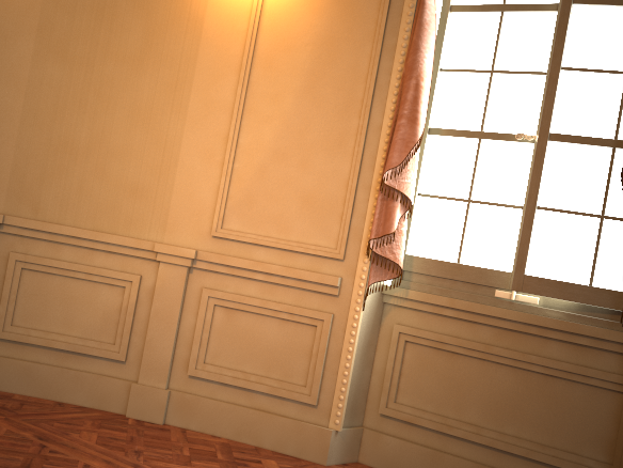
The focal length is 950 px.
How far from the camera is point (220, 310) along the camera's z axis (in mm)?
4747

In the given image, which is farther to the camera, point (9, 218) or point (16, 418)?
point (9, 218)

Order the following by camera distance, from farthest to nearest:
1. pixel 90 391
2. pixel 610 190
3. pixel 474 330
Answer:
pixel 90 391 → pixel 474 330 → pixel 610 190

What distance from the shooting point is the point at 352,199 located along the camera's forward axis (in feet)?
15.0

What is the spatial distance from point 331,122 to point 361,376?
1259mm

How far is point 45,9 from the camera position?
4.80m

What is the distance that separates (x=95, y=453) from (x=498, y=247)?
2.04 metres

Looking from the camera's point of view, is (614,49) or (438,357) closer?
(614,49)

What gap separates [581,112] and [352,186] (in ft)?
3.60

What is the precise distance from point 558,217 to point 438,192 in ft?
2.15

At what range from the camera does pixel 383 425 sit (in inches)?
185

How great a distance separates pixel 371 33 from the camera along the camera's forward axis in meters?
4.62

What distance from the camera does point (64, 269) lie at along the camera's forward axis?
480 cm

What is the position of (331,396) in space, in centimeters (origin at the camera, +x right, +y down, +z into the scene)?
(9, 78, 455)

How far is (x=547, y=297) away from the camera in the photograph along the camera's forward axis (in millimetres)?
4290

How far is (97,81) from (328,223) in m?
1.41

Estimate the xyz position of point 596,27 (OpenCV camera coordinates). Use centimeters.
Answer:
(126, -91, 422)

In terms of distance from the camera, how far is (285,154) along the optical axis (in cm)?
472

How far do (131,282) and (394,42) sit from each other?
1.78 meters

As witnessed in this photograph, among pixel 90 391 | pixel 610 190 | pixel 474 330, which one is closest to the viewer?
pixel 610 190

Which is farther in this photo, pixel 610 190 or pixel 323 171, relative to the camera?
pixel 323 171

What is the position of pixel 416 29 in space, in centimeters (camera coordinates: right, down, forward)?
(49, -95, 442)

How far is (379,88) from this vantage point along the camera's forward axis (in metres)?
4.59
